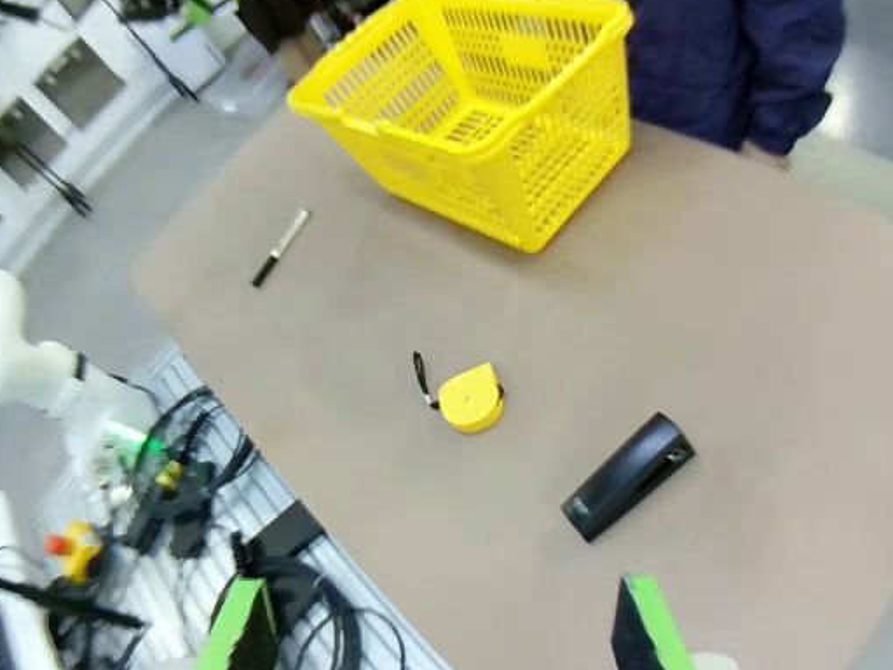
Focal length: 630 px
Please identify which of the basket and the tape measure at <471, 400> is nearest the camera. Answer in JSON. -> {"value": "tape measure"}
Guess the length of the stapler at <656, 449>. (Unit: inches) Answer in JSON. -> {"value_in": 4.4}
